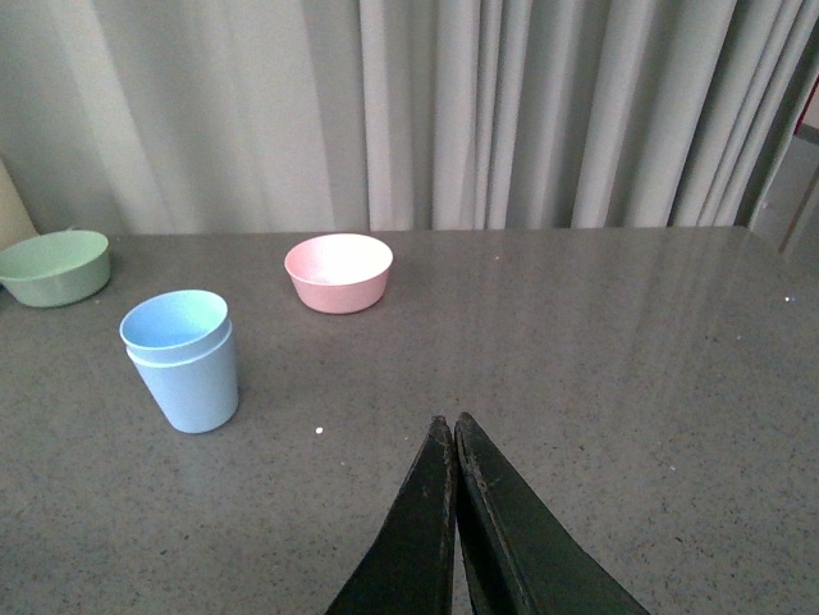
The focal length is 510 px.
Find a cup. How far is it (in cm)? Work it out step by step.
Position in the image: (177, 333)
Opposite edges: (167, 294), (203, 430)
Size in the image = sqrt((203 - 167)**2 + (430 - 294)**2) = 141 px
True size ~ 11.3 cm
Depth = focal length * true size / size in the image = 510 * 11.3 / 141 = 40.9 cm
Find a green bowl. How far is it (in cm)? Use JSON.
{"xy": [67, 281], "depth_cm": 56.3}
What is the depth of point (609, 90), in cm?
63.8
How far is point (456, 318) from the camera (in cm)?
55.1
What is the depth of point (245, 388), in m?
0.46
